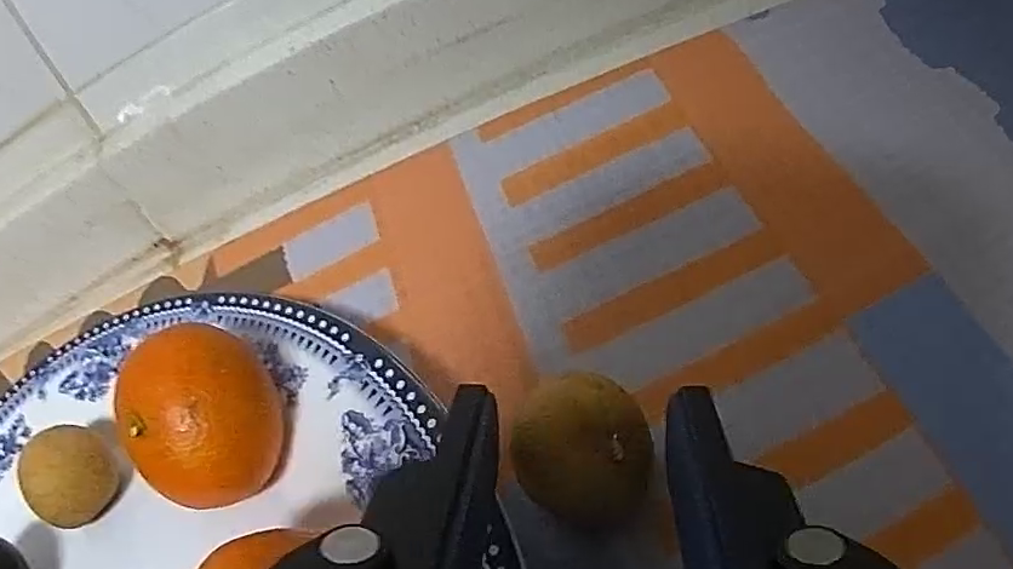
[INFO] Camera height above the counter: 13.3 cm
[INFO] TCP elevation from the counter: 1.6 cm
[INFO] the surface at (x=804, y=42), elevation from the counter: 0.0 cm
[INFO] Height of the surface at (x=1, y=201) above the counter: 4.1 cm
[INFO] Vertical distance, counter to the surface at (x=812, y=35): 0.0 cm
